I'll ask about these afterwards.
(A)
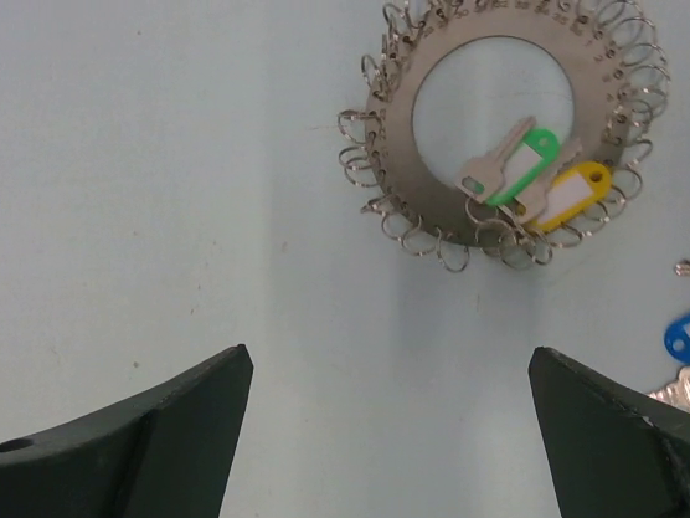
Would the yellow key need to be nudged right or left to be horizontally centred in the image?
left
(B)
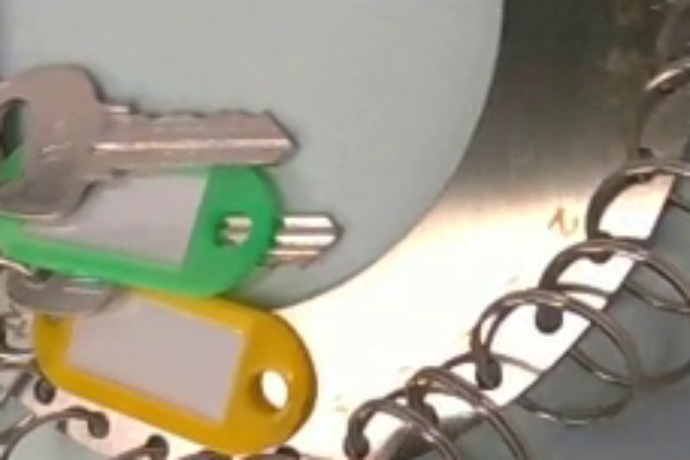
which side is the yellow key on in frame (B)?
left
